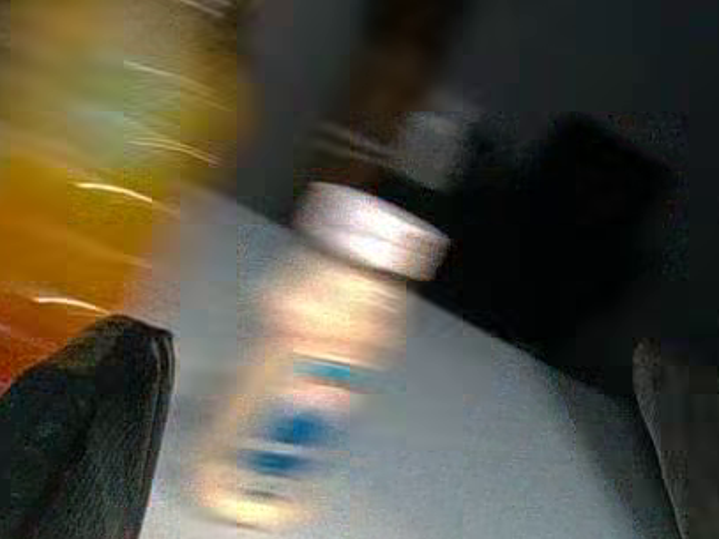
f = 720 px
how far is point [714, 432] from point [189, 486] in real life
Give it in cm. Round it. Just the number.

25

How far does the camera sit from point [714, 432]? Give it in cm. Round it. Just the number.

8

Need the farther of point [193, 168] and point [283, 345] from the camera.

point [283, 345]

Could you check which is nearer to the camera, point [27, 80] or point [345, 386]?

point [27, 80]

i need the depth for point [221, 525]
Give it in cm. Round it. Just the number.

28

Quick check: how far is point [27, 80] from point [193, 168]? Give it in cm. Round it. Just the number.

4

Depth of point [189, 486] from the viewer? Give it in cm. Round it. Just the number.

29

